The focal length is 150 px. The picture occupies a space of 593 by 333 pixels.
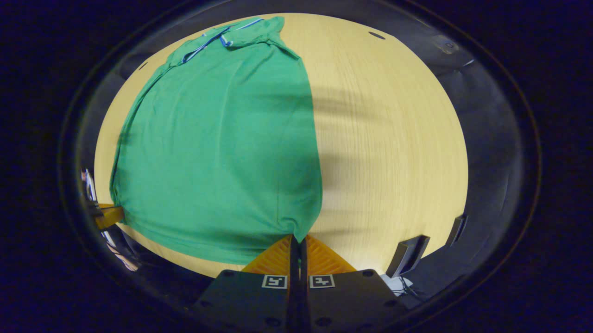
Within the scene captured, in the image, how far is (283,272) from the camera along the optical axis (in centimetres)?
7.3

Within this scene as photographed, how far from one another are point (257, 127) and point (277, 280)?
0.460ft

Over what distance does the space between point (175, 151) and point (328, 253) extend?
193 mm

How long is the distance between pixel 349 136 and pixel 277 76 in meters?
0.12

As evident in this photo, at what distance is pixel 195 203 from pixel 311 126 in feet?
0.49

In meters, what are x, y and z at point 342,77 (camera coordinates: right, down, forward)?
(0.058, -0.136, 0.149)

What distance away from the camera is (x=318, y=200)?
0.14 meters

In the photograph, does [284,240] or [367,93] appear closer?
[284,240]

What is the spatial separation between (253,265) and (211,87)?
8.29 inches

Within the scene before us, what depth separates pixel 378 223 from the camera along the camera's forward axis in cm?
13.9

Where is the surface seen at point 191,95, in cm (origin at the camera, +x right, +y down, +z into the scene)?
(-13.4, -10.9, 12.8)

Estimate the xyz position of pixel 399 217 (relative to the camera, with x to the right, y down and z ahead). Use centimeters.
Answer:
(12.4, 6.4, 14.1)

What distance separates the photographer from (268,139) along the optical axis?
13.5 centimetres

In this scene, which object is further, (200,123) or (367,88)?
(367,88)

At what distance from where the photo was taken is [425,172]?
146mm

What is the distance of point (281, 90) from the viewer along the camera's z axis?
0.14 m

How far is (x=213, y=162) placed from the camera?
13.0 cm

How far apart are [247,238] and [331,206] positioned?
0.302ft

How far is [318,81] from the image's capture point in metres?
0.15

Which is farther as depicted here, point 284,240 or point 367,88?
point 367,88

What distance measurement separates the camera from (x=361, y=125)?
0.14 meters
